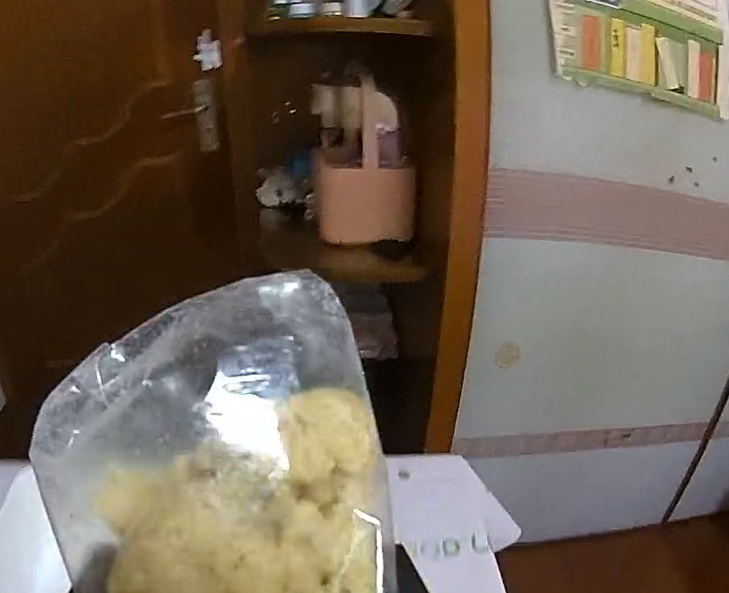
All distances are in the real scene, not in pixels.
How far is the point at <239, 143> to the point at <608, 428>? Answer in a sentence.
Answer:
The real-world distance between the point at <239, 143> and the point at <608, 428> is approximately 111.0 centimeters.
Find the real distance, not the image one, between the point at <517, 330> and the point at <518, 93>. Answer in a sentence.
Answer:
The point at <517, 330> and the point at <518, 93> sit about 41.5 centimeters from each other.
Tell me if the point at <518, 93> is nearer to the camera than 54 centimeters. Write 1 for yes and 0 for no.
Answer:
0
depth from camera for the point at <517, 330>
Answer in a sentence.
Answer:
The camera is separated from the point at <517, 330> by 97.5 centimeters.
